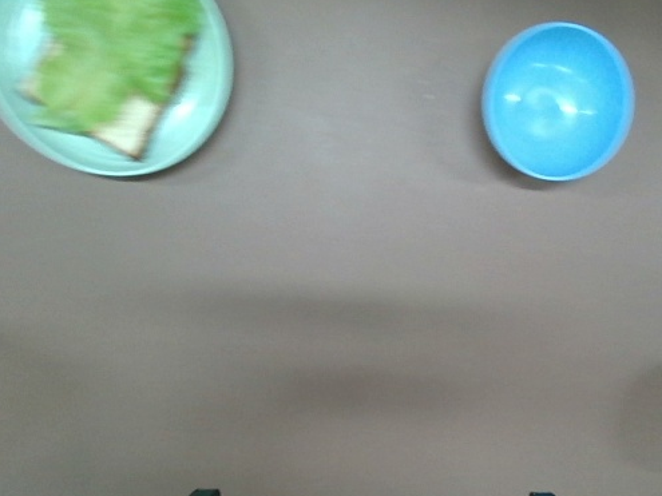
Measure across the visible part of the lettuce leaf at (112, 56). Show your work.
Physical size ≈ 11.0 cm
Edges: (44, 56), (183, 56)
Apparent size = 183 - 44 = 139 px
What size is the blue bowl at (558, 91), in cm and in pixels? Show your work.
Physical size ≈ 13.7 cm
Edges: (557, 23), (557, 179)
Apparent size = 179 - 23 = 156 px
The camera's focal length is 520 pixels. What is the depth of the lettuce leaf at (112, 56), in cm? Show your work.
Depth = focal length · physical size / apparent size = 520 · 11.0 / 139 = 41.2 cm
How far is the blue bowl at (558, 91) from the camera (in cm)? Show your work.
Depth = focal length · physical size / apparent size = 520 · 13.7 / 156 = 45.7 cm
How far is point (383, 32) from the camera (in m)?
0.481
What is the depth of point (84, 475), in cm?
53.1
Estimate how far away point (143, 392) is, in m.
0.521
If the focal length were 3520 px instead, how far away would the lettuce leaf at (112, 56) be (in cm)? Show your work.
Depth = focal length · physical size / apparent size = 3520 · 11.0 / 139 = 278.6 cm
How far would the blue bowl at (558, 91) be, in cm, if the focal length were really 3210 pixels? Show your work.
Depth = focal length · physical size / apparent size = 3210 · 13.7 / 156 = 281.9 cm
